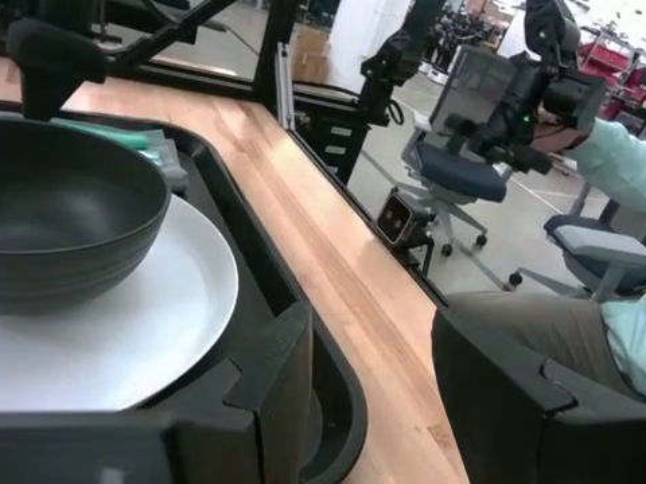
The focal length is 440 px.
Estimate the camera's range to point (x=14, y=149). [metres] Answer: 0.302 metres
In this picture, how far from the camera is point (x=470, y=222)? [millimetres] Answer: 2432 millimetres
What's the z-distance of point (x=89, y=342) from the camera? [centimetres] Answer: 26.5 centimetres
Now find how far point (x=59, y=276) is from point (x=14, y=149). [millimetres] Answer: 136 millimetres
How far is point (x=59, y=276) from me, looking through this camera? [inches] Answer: 8.8 inches
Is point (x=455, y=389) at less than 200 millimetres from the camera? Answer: Yes
